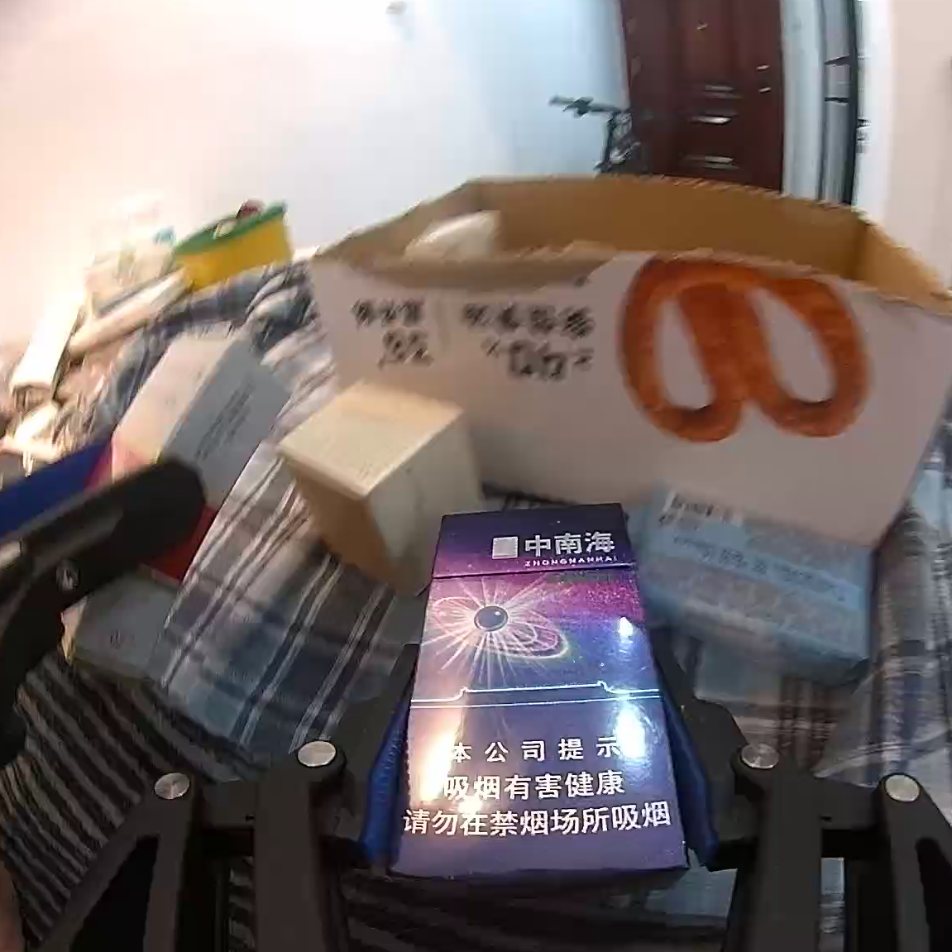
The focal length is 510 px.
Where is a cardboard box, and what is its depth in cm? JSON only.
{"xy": [535, 730], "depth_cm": 8.7}
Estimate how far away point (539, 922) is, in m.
0.079
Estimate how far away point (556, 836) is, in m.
0.071
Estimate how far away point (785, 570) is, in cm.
13.1
